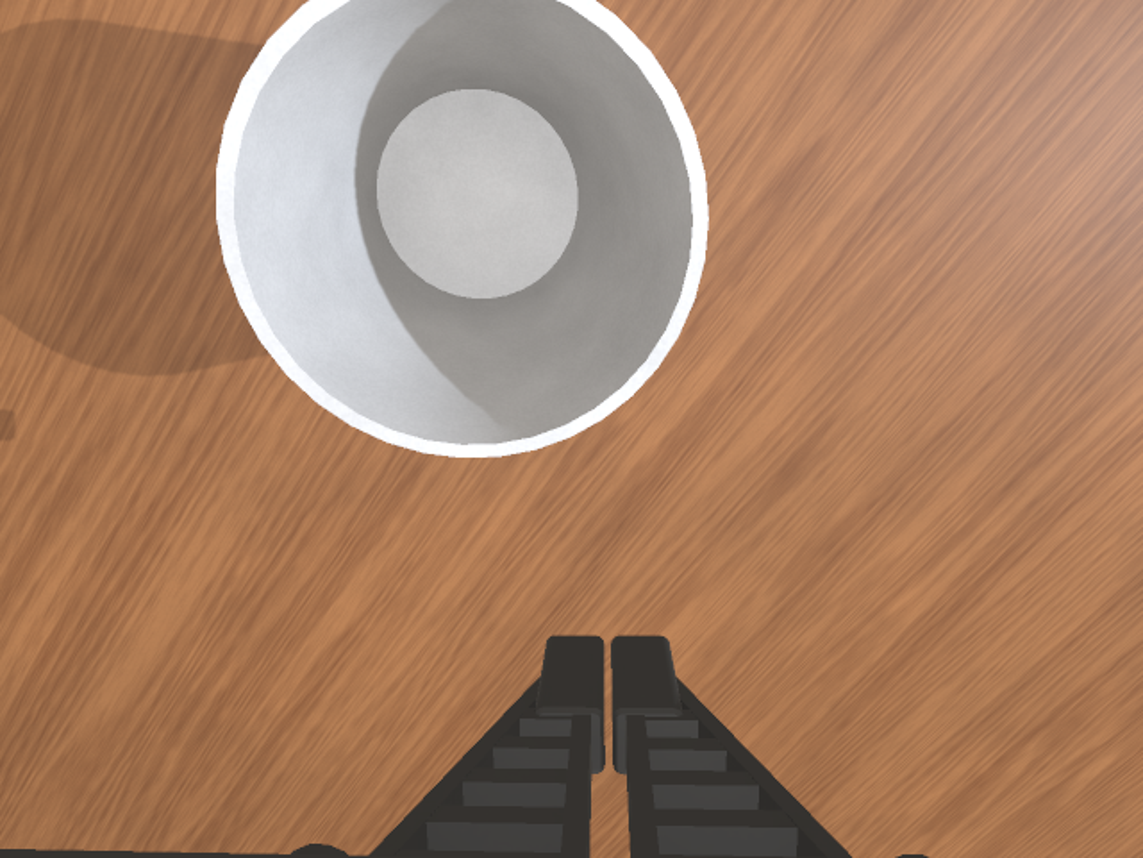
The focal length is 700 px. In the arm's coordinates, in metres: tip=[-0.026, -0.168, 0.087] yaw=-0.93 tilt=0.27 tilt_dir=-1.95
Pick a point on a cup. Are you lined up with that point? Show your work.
Cup: pixel (461, 217)
Spot straight below the gripper: (545, 373)
Offset right in the picture ≈ -0.022 m
Offset up in the picture ≈ 0.050 m
Picture right, in the arm's axes = (cos(yaw), sin(yaw)) = (cos(-0.93), sin(-0.93)) = (0.598, -0.802)
Picture up, in the arm's axes = (-sin(yaw), cos(yaw)) = (0.802, 0.598)
Move = offset right · picture right + offset up · picture up = -0.022 · (0.598, -0.802) + 0.050 · (0.802, 0.598) = (0.027, 0.048) m
Goal = tip + move = (-0.026, -0.168) + (0.027, 0.048) = (0.001, -0.120) m
Distance to move = √(0.027² + 0.048²) = 0.055 m
Lined up (within 0.02 m)? 0.055 ≥ 0.02, so no
